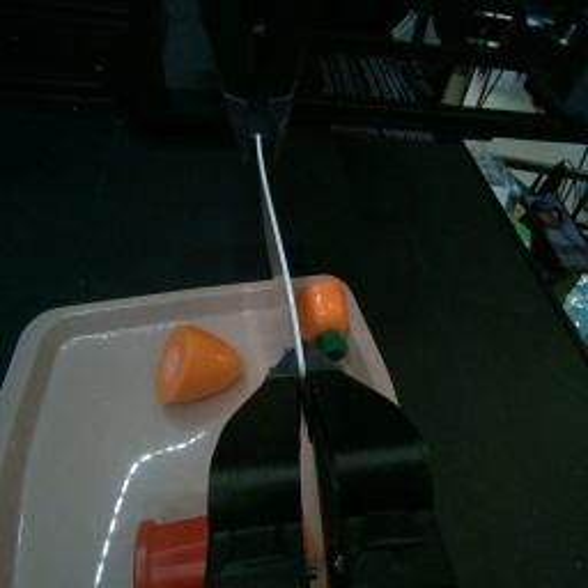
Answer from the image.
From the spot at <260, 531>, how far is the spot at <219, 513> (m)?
0.008 metres
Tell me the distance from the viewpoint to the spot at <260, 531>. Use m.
0.069 metres
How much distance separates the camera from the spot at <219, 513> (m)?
0.069 metres
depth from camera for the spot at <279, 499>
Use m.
0.070 metres
